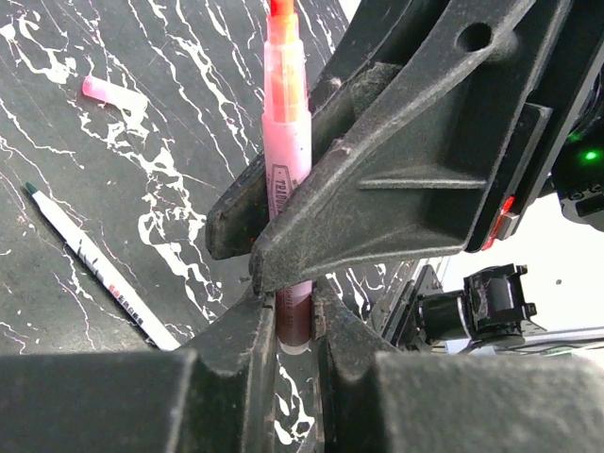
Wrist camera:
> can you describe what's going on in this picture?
a black robot gripper is holding a pink and orange highlighter upright between its fingers. below it is a dark surface with white marble-like veins, where a white pen and a small pink cap are lying. more black robot parts and some cables show on the right against a white background.
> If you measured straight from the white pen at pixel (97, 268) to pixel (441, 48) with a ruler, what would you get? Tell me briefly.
It's about 20.5 cm.
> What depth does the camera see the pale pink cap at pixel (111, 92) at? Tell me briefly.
26.8 cm from the camera.
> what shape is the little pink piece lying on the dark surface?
a short, narrow tube
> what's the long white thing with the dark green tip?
a pen or marker
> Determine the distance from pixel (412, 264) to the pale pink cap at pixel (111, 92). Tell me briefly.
46.0 cm
